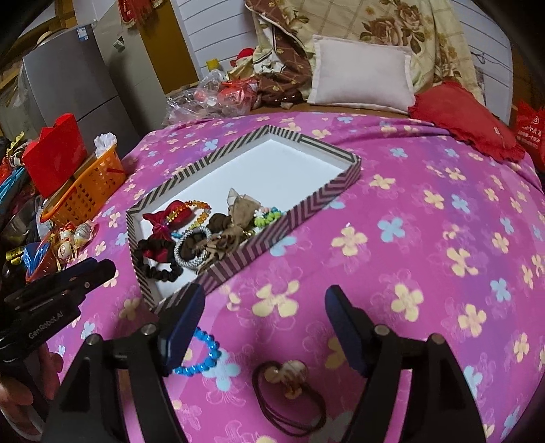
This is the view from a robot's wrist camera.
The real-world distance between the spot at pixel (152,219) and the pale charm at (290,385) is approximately 28.7 centimetres.
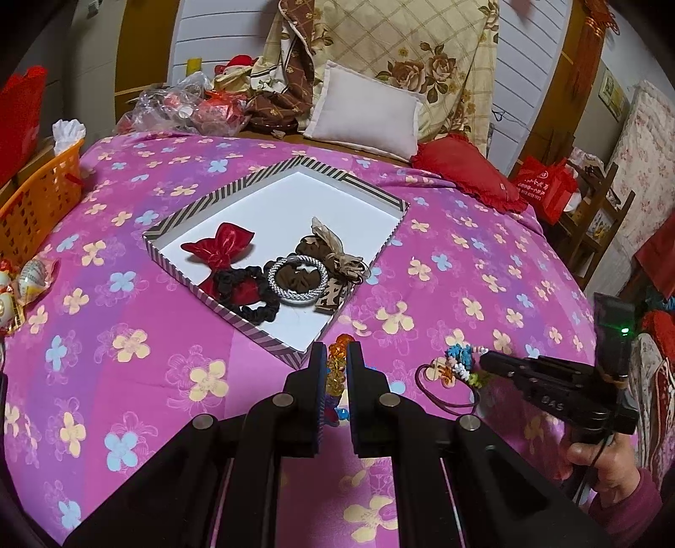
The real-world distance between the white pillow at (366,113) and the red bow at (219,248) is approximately 77.5 centimetres.
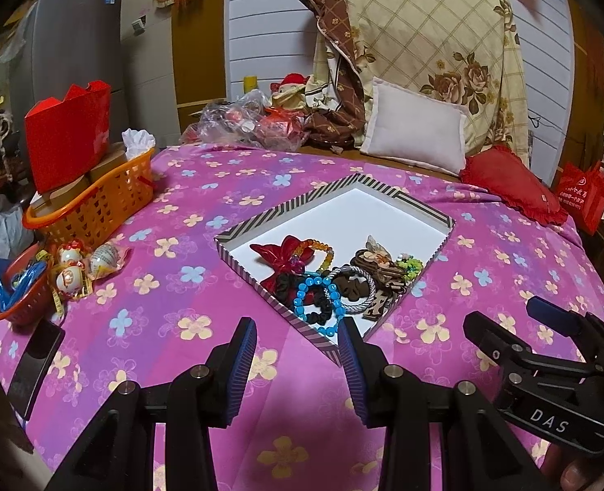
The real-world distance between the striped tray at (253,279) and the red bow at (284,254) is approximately 6.3 centimetres.
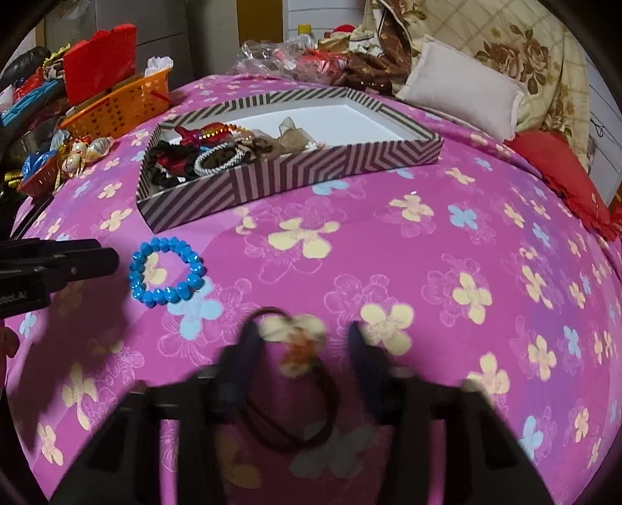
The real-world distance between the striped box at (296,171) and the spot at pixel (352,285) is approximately 10.5 centimetres.
